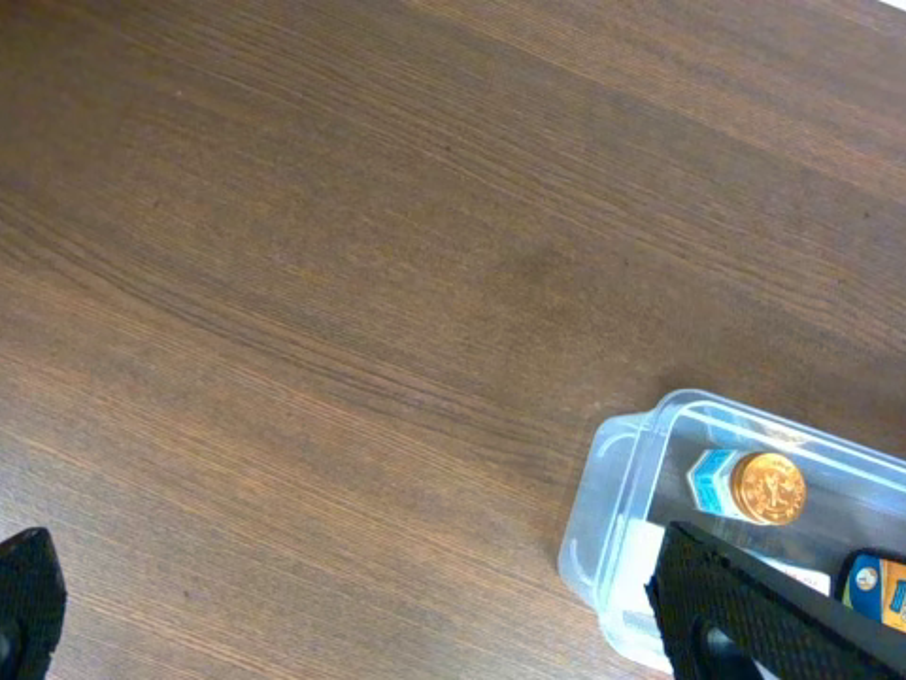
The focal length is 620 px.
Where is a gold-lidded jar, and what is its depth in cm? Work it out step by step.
Pixel: (767, 478)
Endpoints: (731, 488), (805, 488)
Apparent size = 805 − 731 = 74 px
Actual size ≈ 4.2 cm
Depth = focal length × actual size / apparent size = 620 × 4.2 / 74 = 35.2 cm
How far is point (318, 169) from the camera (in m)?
0.41
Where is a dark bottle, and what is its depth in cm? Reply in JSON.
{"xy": [905, 592], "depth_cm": 36.1}
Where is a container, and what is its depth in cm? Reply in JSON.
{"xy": [888, 507], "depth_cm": 39.7}
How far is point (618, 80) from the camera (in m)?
0.43
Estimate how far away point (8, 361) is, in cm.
38.7
